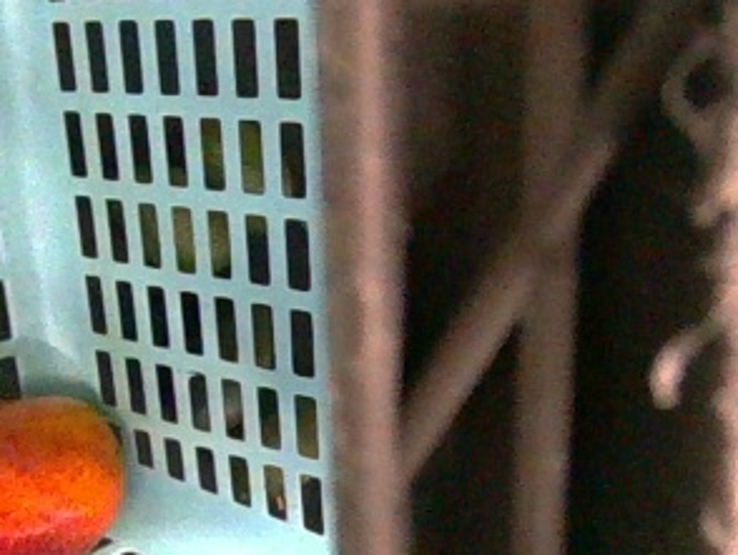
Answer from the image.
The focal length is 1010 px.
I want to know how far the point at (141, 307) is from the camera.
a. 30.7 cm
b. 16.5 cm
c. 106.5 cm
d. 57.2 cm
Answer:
a
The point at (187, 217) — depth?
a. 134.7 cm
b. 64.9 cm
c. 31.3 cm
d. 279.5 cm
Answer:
c
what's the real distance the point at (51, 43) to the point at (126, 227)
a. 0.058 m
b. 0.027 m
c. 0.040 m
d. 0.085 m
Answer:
a
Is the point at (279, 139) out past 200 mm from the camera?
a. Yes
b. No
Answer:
a
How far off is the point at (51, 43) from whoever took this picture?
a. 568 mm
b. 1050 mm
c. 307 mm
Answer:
c
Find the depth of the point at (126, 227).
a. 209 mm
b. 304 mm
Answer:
b
